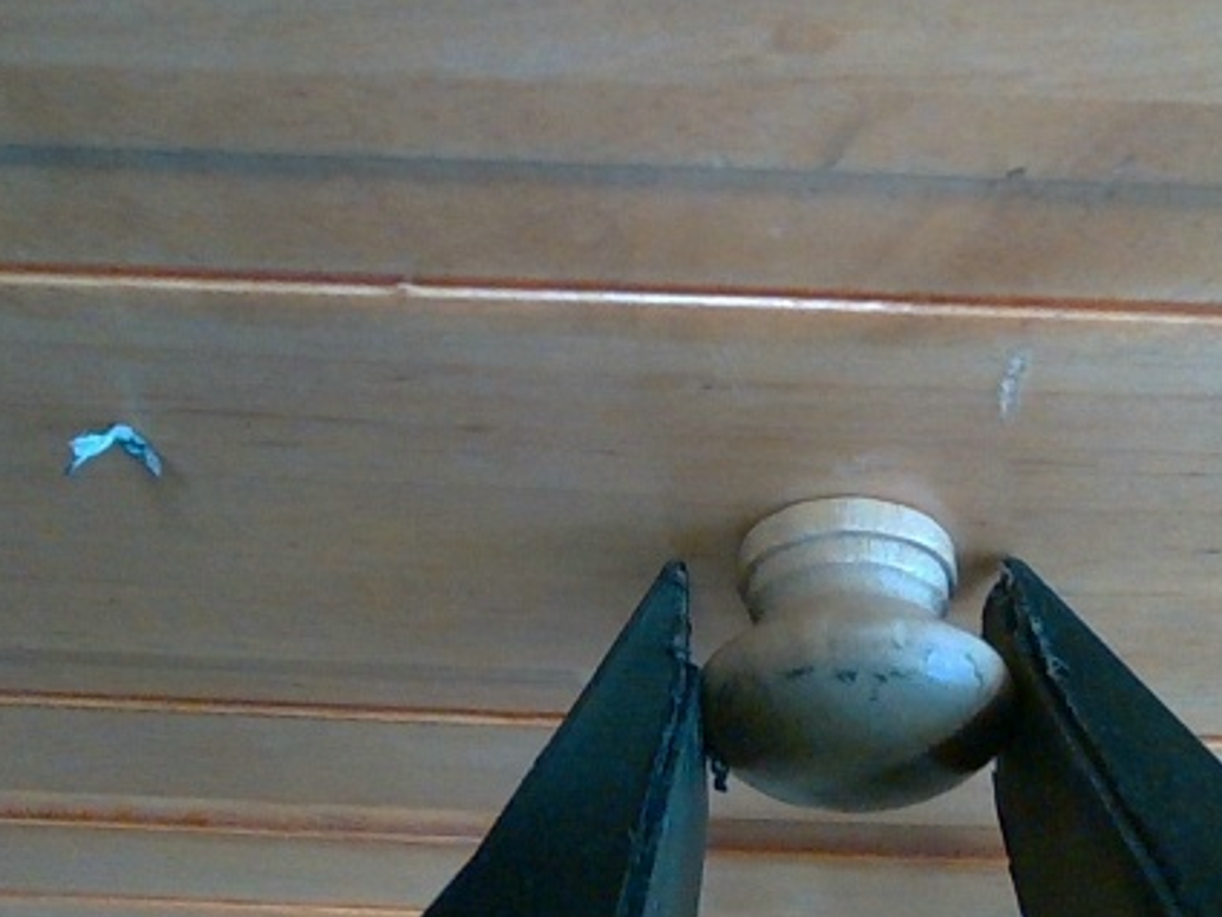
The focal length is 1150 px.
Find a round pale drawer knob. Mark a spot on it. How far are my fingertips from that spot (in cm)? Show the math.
Where the fingertips would meet: pixel (812, 592), depth ~ 10.0 cm
Round pale drawer knob: pixel (851, 702), depth ~ 8.2 cm
Forward = object depth - fingertip depth = 8.2 - 10.0 = -1.8 cm
Right of the fingertips ~ 0.1 cm
Down from the fingertips ~ 0.4 cm
Total distance = sqrt(forward**2 + right**2 + down**2) = sqrt((-1.8)**2 + 0.1**2 + 0.4**2) = 1.8 cm
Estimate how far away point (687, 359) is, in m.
0.082
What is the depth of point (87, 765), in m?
0.148
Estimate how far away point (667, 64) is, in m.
0.065
